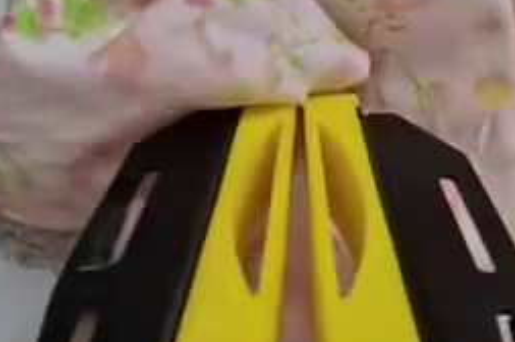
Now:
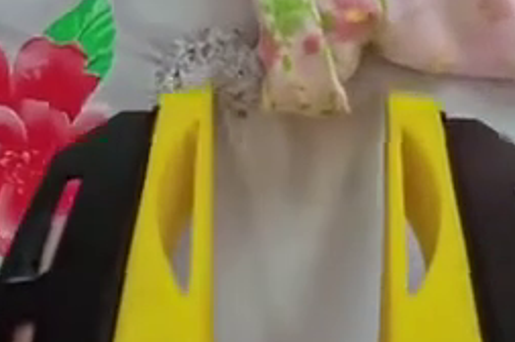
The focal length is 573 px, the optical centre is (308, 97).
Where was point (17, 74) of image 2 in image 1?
out of view
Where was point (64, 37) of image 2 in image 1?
out of view
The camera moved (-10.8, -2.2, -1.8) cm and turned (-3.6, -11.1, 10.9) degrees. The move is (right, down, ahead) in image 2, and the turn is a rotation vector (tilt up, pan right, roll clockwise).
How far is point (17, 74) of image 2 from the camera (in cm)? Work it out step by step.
In image 1: out of view, so can't triangulate
Depth by eye ≈ 17.4 cm
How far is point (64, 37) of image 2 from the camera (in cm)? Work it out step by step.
In image 1: out of view, so can't triangulate
Depth by eye ≈ 17.5 cm
